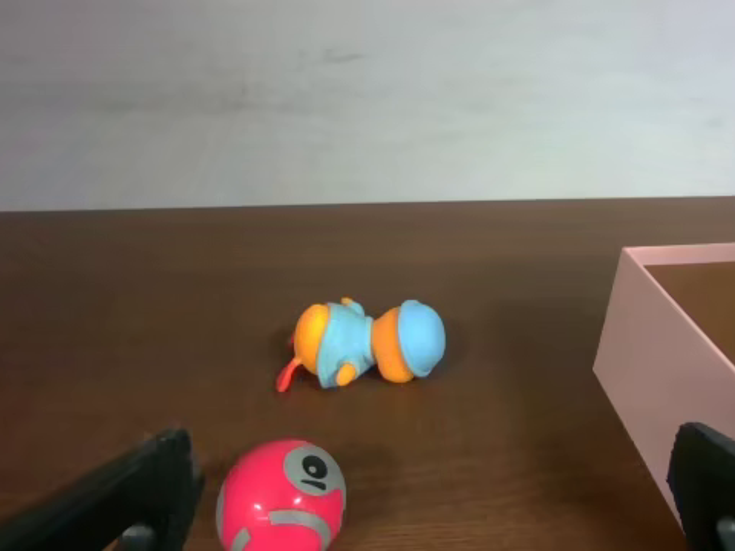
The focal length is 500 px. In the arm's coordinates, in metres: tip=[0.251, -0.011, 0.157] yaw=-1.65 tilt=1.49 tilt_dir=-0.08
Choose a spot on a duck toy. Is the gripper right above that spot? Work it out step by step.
Duck toy: at (343, 342)
Going straight down, the gripper lands: below the picture
Error right in the picture ~ -0.062 m
Error up in the picture ~ 0.199 m
Picture right, in the arm's axes = (cos(yaw), sin(yaw)) = (cos(-1.65), sin(-1.65)) = (-0.079, -0.997)
Picture up, in the arm's axes = (-sin(yaw), cos(yaw)) = (0.997, -0.079)
Move = error right * picture right + error up * picture up = -0.062 * (-0.079, -0.997) + 0.199 * (0.997, -0.079) = (0.203, 0.046) m
Goal = tip + move = (0.251, -0.011) + (0.203, 0.046) = (0.454, 0.035) m
Length of the move = sqrt(0.203**2 + 0.046**2) = 0.208 m
Lined up (within 0.02 m)? 0.208 >= 0.02, so no
